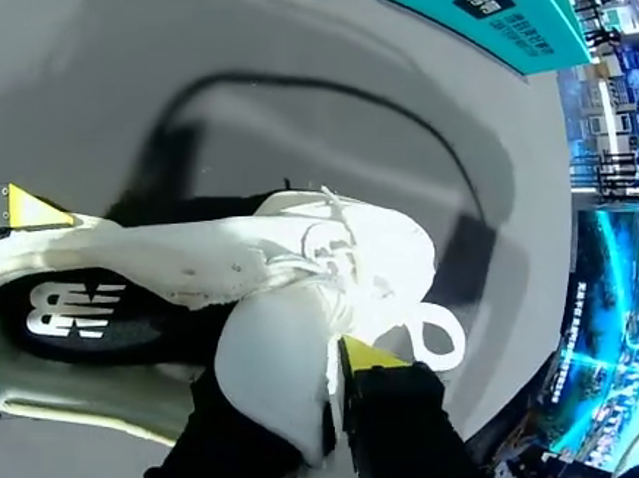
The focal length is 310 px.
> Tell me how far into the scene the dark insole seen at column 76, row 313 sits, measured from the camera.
0.114m
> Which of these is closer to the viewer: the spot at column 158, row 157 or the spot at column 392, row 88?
The spot at column 158, row 157
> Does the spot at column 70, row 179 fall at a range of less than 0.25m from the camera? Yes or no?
Yes
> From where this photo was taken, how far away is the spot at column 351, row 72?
0.228m
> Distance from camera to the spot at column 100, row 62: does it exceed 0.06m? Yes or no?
Yes
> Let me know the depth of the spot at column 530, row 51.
0.310m
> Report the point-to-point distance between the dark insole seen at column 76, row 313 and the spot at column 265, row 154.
0.151m
